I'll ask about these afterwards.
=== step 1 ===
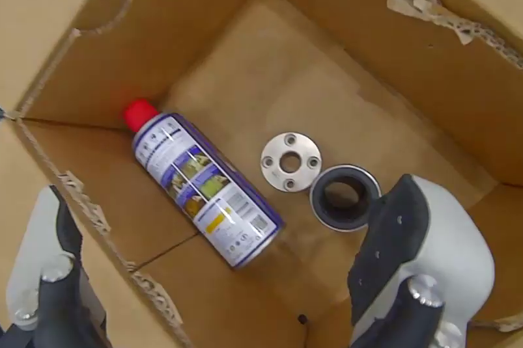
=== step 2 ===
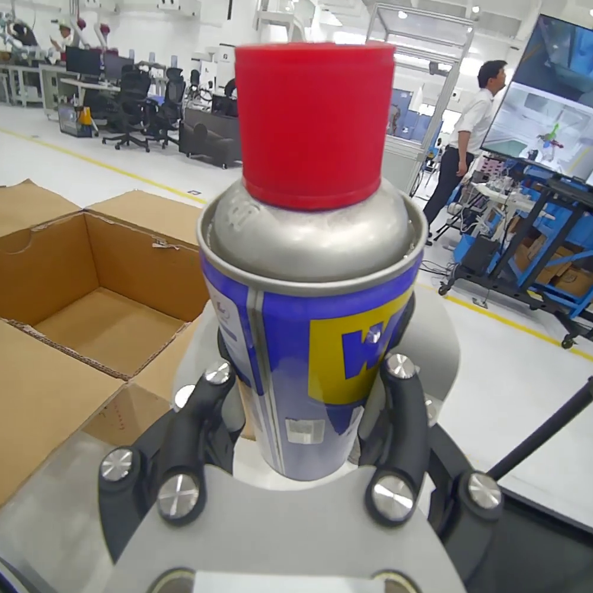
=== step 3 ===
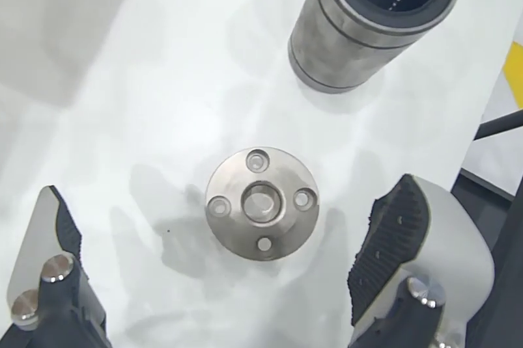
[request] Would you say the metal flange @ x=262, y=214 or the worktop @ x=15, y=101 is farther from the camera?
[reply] worktop
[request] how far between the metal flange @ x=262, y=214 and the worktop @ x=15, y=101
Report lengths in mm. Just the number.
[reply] 158
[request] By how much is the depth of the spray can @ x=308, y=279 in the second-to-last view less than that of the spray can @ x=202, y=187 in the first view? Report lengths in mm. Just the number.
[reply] 215
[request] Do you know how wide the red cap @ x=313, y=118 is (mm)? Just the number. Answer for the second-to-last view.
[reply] 33
